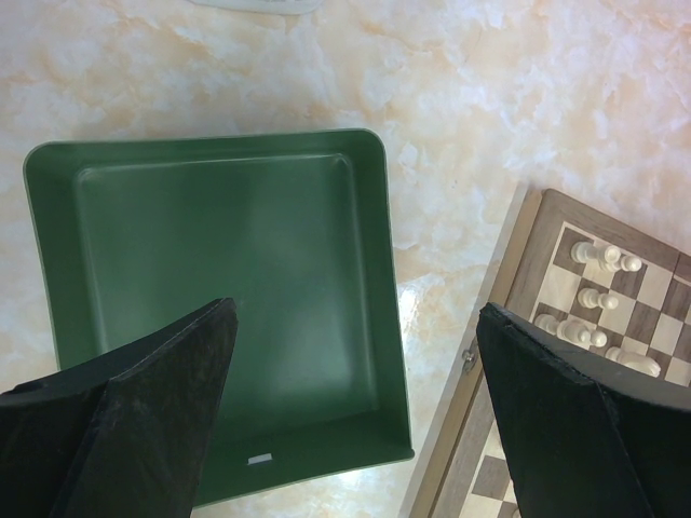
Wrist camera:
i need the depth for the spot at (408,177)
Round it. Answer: About 12 inches.
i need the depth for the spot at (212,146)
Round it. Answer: About 10 inches.
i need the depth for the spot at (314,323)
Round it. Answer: About 12 inches.
